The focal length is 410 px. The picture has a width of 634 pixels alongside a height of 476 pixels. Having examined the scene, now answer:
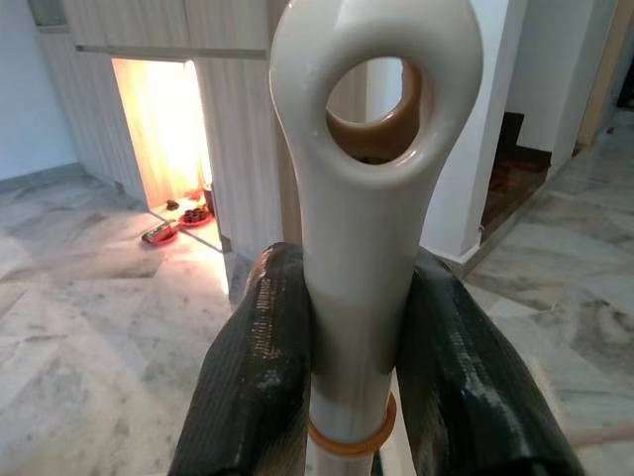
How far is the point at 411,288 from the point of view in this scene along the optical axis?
3.11 inches

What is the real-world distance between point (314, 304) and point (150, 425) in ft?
3.391

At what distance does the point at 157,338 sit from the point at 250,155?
1.974 ft

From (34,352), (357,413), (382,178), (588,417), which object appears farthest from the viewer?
(34,352)

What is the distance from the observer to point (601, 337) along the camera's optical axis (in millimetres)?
1145

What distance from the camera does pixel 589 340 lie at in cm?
113.7

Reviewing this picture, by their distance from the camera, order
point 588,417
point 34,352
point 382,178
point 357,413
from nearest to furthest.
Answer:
1. point 382,178
2. point 357,413
3. point 588,417
4. point 34,352

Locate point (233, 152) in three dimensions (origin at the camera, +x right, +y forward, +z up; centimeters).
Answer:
(-27.8, 127.2, 26.7)

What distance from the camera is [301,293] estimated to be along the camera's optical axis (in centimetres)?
7.4

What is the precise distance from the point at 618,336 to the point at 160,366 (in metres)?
1.274

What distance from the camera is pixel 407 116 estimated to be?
0.221ft

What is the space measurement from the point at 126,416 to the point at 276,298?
107.7cm

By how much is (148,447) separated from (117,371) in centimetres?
26.2

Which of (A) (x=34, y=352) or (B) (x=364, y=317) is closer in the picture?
(B) (x=364, y=317)

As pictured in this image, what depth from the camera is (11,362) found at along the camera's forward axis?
43.23 inches

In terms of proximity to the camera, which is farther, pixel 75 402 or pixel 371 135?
pixel 75 402

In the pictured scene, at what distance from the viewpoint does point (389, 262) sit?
0.067 m

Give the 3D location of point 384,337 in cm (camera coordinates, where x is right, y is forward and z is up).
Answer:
(1.2, 7.7, -1.9)

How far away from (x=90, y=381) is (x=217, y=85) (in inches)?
34.78

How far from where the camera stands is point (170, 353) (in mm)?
1115

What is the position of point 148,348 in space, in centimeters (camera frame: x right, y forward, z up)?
(-48.9, 113.5, -31.3)

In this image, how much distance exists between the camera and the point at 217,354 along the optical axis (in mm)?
63

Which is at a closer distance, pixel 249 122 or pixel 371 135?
pixel 371 135
